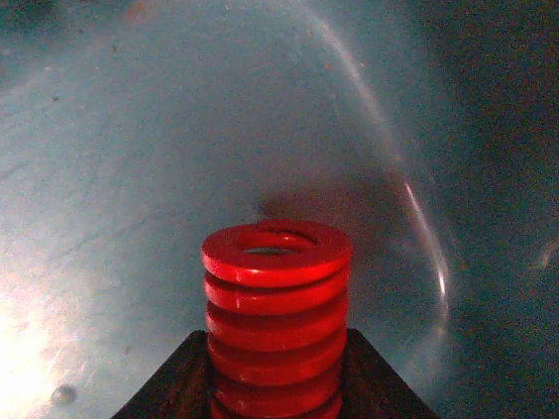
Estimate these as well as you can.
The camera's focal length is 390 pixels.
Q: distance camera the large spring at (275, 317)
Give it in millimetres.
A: Estimated at 72 mm.
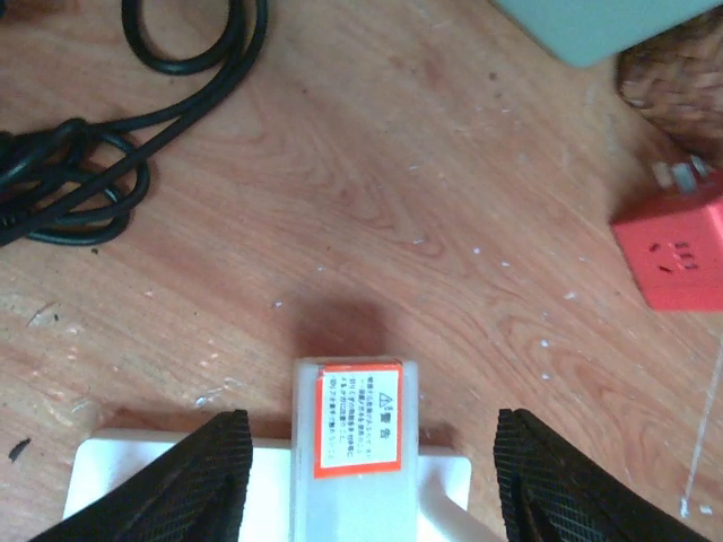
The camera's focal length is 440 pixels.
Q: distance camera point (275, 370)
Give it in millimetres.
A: Estimated at 191 mm.
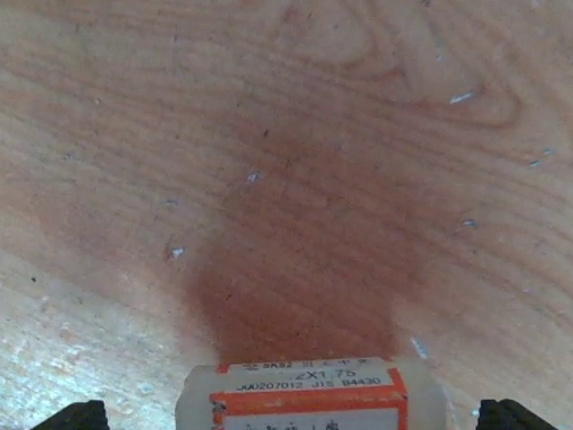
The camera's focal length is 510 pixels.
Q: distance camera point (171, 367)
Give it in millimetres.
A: Estimated at 120 mm.
